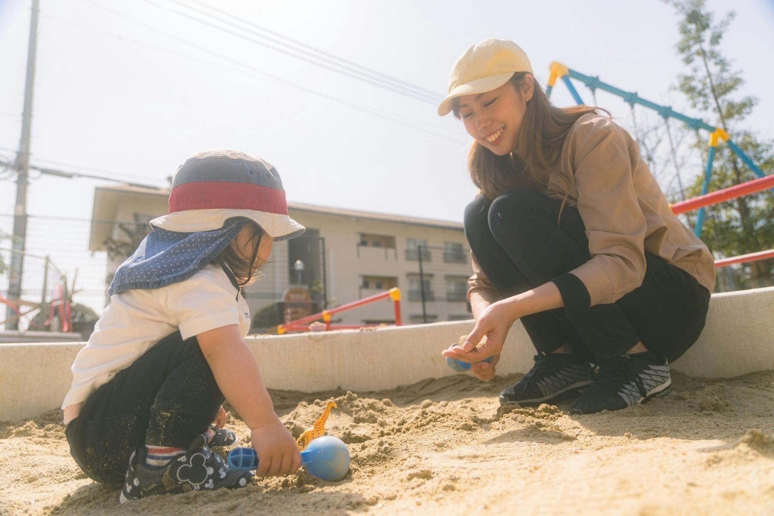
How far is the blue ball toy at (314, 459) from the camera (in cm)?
112.3
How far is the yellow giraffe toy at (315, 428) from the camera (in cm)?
133.8
